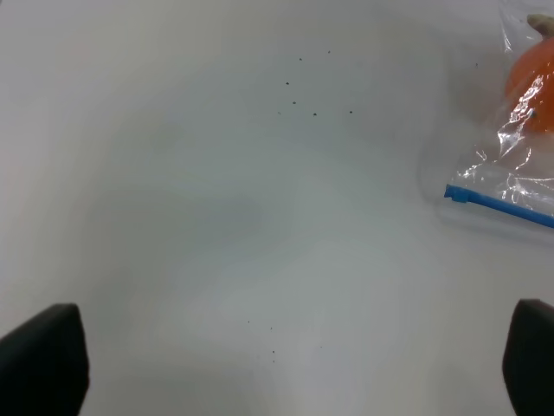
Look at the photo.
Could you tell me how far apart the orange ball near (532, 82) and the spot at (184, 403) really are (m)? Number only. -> 0.403
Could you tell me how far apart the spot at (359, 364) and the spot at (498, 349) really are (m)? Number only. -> 0.097
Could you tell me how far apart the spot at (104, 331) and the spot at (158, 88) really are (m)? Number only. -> 0.234
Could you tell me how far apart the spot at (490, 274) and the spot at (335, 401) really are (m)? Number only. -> 0.153
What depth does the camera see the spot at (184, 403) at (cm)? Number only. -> 34.6
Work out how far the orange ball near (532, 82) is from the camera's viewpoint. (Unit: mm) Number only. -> 483
